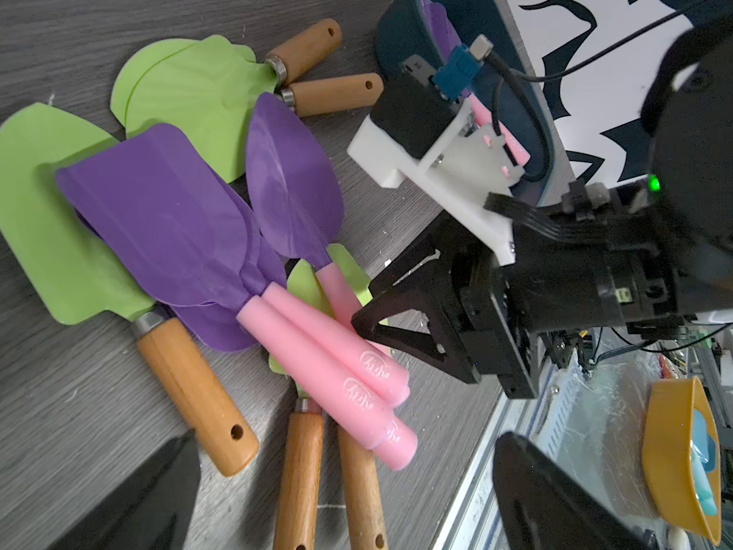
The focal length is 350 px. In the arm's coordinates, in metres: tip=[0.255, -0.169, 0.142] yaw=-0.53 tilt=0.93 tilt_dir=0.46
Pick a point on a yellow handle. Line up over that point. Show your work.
Yellow handle: pixel (170, 351)
Spot straight below the gripper: (222, 414)
Error right in the image ≈ -0.026 m
Error up in the image ≈ 0.027 m
Image right, in the arm's axes = (cos(yaw), sin(yaw)) = (cos(-0.53), sin(-0.53)) = (0.863, -0.506)
Image up, in the arm's axes = (-sin(yaw), cos(yaw)) = (0.506, 0.863)
Move = error right × image right + error up × image up = -0.026 × (0.863, -0.506) + 0.027 × (0.506, 0.863) = (-0.009, 0.036) m
New position = tip + move = (0.255, -0.169) + (-0.009, 0.036) = (0.246, -0.133) m
Length of the move = √((-0.009)² + 0.036²) = 0.037 m
Already lined up (within 0.02 m)? 0.037 ≥ 0.02, so no
